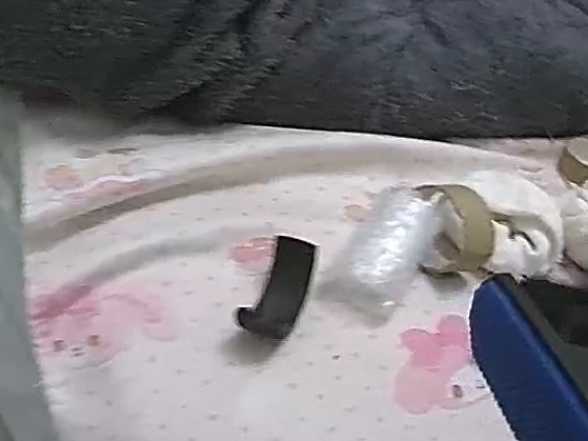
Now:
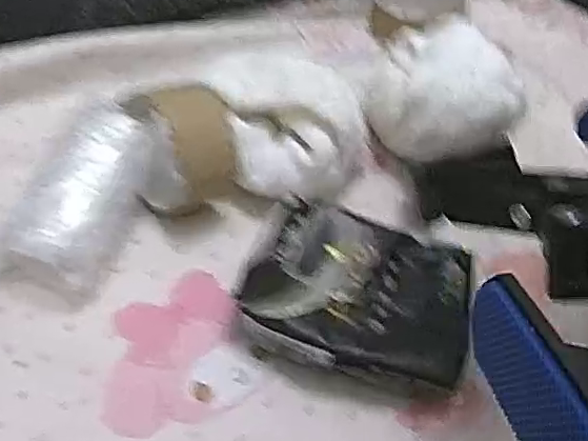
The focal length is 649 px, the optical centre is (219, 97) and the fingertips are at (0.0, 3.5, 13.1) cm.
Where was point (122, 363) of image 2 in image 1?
[407, 365]
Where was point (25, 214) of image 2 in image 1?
[359, 255]
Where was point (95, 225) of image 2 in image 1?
[399, 271]
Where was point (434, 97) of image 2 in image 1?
out of view
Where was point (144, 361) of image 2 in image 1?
[421, 366]
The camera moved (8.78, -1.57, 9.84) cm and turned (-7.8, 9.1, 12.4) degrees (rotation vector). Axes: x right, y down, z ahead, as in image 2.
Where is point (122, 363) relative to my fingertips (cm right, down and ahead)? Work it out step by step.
Match in image 1: (407, 365)
Lens distortion: too large to triangulate
Estimated depth ~ 18.2 cm
Right of the camera ~ -2.9 cm
Down from the camera ~ 8.0 cm
From the fingertips = (right, down, depth) - fingertips = (-2.9, 8.0, 18.2) - (0.0, 3.5, 13.1) = (-2.9, 4.5, 5.1) cm
Between the fingers? no
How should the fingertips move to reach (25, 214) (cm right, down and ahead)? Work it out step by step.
Match in image 1: (359, 255)
Lens distortion: small
Corrected for the turn = (359, 255) rotated by (7.8, -9.1, -12.4) degrees = (273, 141)
Shift in x = 273 - 25 = 248 px
Pixels from centre = 273 - 219 = 54 px
Depth = (focal length * move right - pixels from centre * move ahead) / shift = (649 * 8.78 - 54 * 9.84) / 248 = (5698.22 - 531.36) / 248 = 5166.86 / 248 = 20.8 cm
Right of the camera ~ -6.5 cm
Down from the camera ~ 3.9 cm
From the fingertips = (right, down, depth) - fingertips = (-6.5, 3.9, 20.8) - (0.0, 3.5, 13.1) = (-6.5, 0.4, 7.7) cm
Between the fingers? no
